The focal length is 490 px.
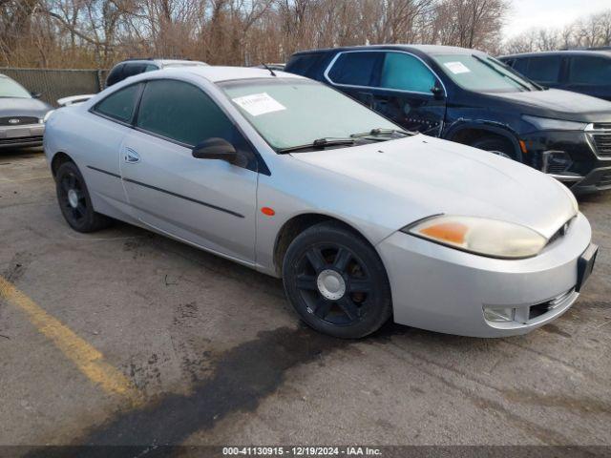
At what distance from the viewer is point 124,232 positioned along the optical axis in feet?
15.0

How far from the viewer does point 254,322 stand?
3.00 meters

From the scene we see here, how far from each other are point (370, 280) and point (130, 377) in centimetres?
130

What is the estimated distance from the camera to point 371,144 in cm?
328

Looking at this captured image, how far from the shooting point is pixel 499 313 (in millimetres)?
2436

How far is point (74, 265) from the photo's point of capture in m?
3.81

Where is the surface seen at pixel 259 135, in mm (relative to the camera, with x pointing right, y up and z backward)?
(-284, 577, -3025)

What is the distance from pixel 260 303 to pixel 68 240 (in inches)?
84.4

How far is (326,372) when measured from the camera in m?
2.49

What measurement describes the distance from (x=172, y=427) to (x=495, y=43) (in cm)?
3565

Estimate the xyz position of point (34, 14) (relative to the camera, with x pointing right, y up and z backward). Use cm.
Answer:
(-996, 789, -1814)

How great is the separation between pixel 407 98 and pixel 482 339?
363 cm

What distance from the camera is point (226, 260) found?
153 inches

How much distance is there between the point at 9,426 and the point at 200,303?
1.31 meters

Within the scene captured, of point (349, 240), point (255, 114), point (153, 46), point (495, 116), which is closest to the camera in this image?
point (349, 240)

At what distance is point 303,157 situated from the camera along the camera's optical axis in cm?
289

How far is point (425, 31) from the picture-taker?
2941 cm

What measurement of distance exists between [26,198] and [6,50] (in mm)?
15371

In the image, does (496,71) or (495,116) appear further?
(496,71)

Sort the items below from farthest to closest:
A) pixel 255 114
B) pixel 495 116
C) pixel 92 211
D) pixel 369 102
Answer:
1. pixel 369 102
2. pixel 495 116
3. pixel 92 211
4. pixel 255 114

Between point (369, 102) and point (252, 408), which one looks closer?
point (252, 408)

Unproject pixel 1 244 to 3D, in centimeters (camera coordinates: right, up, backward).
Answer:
(-262, -14, -424)
